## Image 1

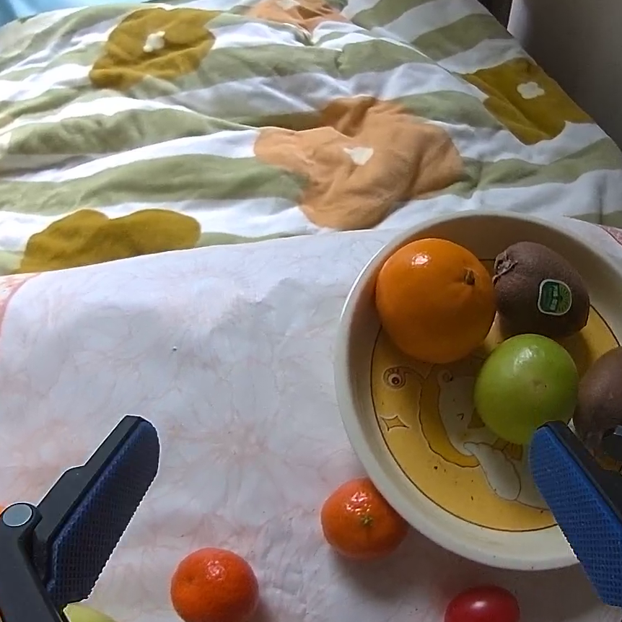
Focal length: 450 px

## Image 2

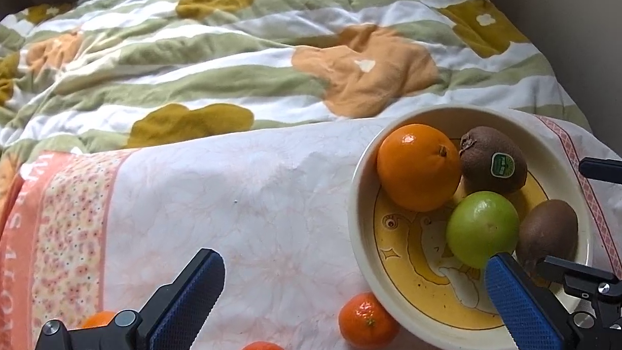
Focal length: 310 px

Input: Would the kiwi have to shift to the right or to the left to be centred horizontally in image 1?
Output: Left
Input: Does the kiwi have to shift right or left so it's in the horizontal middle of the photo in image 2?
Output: Left
